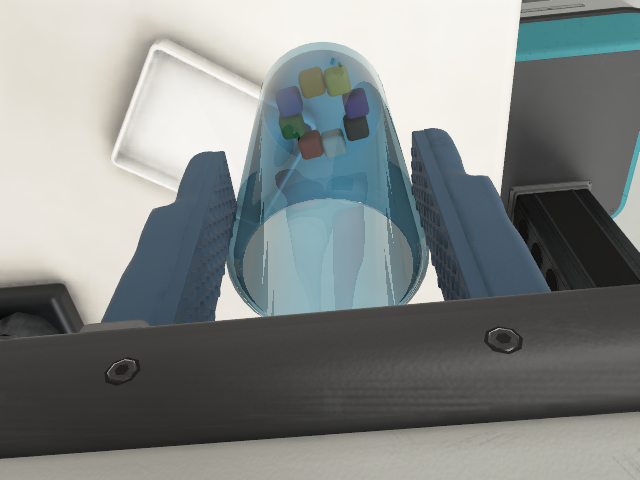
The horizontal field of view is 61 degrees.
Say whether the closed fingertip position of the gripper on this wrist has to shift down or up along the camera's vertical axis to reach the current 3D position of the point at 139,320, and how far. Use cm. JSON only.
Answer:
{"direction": "down", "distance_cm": 3.5}

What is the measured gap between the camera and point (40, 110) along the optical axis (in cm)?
52.2

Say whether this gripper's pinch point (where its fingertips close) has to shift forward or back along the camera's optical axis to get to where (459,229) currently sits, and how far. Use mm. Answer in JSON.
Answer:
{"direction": "back", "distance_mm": 49}

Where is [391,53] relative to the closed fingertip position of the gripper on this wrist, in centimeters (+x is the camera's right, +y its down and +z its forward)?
(6.4, -14.8, 33.2)

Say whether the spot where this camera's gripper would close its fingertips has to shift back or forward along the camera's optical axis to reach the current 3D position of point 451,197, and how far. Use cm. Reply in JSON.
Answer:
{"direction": "back", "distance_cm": 4.0}

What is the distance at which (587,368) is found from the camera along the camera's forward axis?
0.216 ft

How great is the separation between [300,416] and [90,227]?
59.1cm

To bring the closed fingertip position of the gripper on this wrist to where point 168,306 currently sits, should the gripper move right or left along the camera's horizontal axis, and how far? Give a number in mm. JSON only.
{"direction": "left", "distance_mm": 29}

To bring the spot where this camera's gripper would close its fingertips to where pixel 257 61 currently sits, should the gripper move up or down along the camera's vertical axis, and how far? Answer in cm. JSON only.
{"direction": "up", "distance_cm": 14.1}

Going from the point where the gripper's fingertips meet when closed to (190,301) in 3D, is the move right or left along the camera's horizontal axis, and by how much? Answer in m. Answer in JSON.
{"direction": "left", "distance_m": 0.027}

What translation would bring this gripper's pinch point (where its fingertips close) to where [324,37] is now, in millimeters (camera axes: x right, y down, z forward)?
(4, -159, 323)

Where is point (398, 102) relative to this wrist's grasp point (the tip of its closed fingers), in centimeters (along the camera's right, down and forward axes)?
(7.4, -11.0, 35.9)

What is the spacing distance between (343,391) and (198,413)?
18mm

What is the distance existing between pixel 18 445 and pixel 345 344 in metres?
0.042

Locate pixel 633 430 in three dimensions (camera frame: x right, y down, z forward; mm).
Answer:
(33, 20, 58)

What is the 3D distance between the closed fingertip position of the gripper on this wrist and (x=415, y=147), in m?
0.030

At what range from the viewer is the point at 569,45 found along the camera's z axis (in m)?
1.075

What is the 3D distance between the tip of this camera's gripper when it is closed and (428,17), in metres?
0.371

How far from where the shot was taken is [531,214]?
3.827 ft

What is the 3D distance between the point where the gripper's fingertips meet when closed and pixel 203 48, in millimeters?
375
